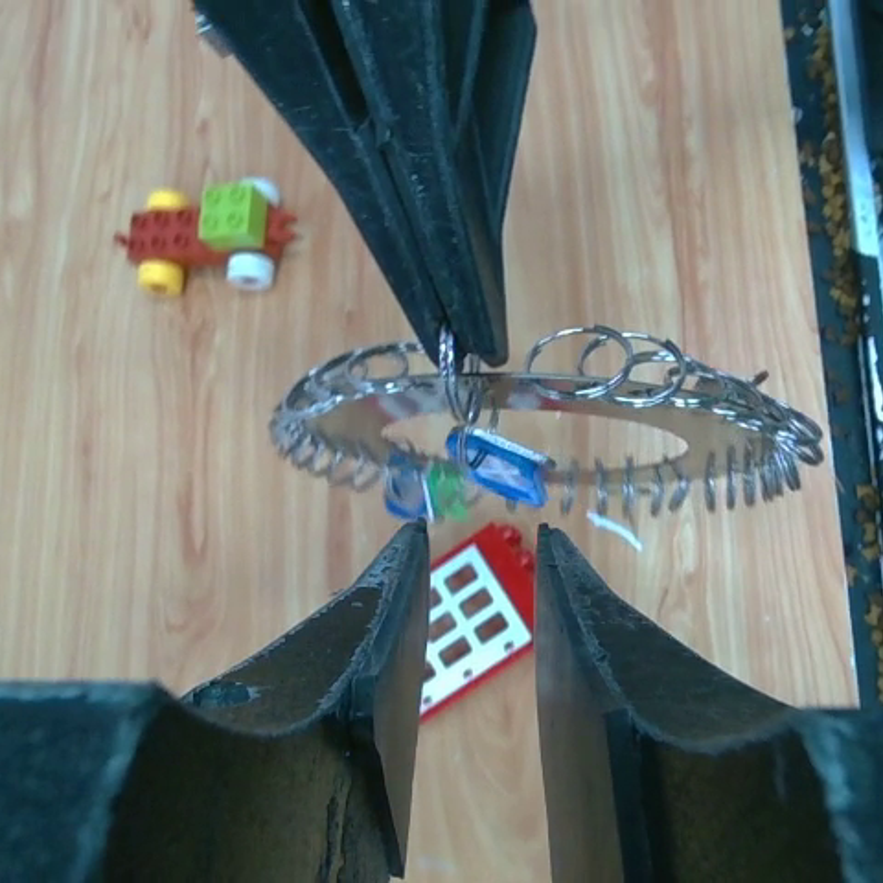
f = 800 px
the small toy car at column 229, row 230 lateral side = left
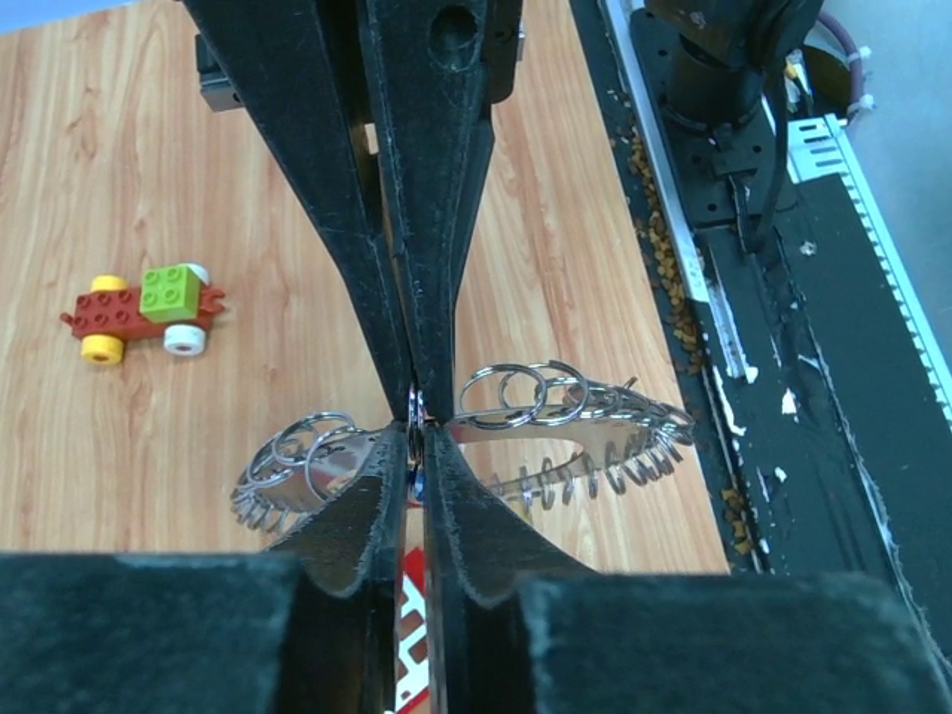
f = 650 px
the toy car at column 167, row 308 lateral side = left
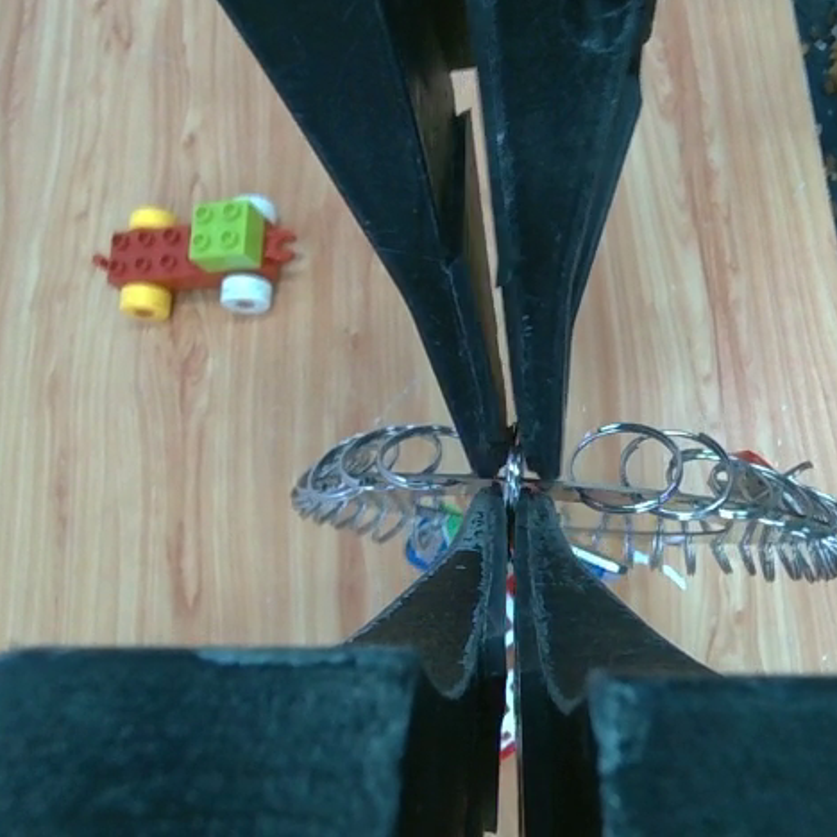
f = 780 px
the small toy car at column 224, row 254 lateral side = left
